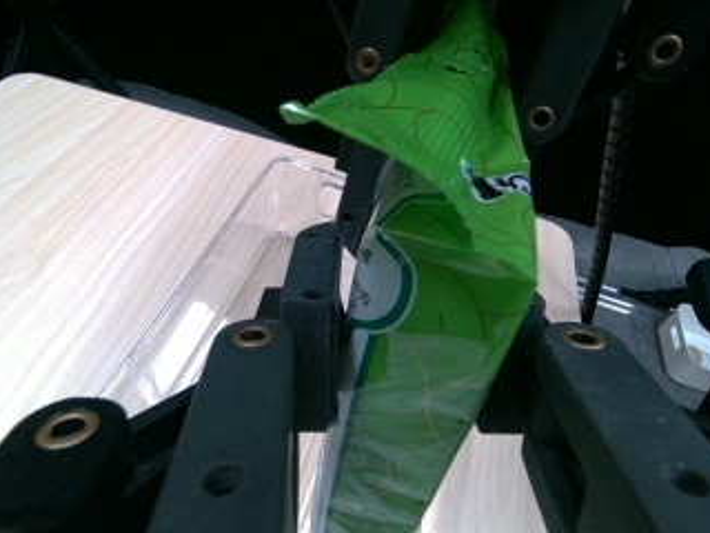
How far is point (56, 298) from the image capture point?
1.101 feet

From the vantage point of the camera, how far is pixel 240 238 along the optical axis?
40.2 cm

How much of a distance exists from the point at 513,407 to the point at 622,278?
57.29 inches

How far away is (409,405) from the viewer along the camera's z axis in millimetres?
84

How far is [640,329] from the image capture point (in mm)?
1286

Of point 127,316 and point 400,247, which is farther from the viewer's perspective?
point 127,316

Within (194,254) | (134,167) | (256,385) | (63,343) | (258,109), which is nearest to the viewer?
(256,385)

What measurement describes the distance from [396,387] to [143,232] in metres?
0.36

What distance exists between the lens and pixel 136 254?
14.67 inches

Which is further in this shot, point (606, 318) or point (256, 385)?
point (606, 318)

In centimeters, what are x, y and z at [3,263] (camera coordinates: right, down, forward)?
(-25.3, -0.2, 34.7)

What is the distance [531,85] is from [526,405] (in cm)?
6.1

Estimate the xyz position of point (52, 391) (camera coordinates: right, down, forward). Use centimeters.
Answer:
(-18.4, 7.6, 29.3)

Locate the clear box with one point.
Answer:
(222, 276)

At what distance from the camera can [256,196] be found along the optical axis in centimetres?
43.9

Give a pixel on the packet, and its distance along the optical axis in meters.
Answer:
(433, 276), 0.070 meters

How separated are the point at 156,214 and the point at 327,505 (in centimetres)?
35.3

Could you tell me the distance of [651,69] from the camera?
0.285 feet

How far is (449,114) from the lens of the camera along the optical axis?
0.07 meters
